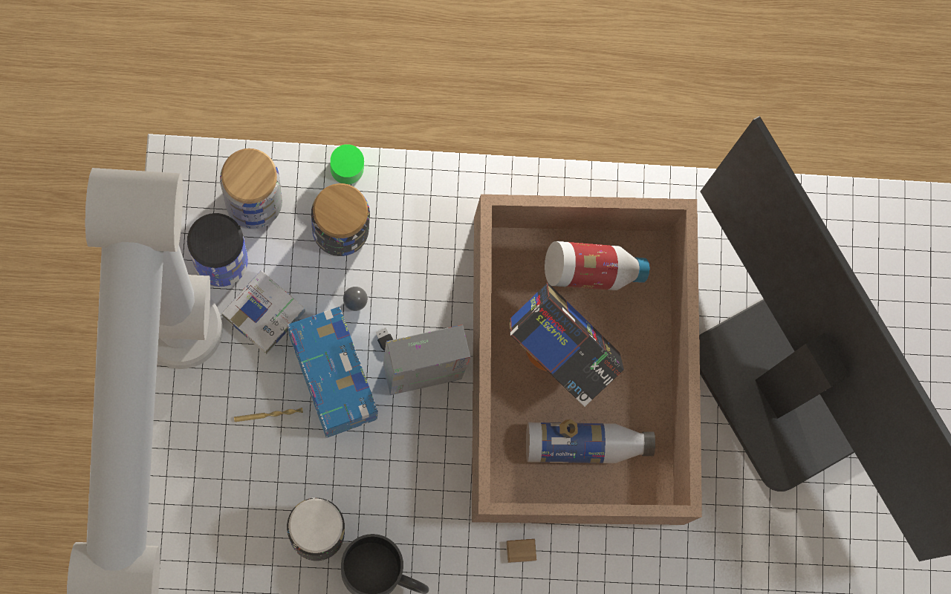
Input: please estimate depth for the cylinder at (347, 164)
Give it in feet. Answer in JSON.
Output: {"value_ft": 8.0}
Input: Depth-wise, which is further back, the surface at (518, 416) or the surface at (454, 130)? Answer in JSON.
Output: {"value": "surface at (454, 130)"}
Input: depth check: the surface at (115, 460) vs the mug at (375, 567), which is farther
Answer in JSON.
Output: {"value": "mug at (375, 567)"}
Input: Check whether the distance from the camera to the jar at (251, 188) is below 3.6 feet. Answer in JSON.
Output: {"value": false}
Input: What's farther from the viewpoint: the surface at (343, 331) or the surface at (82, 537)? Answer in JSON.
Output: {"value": "surface at (82, 537)"}
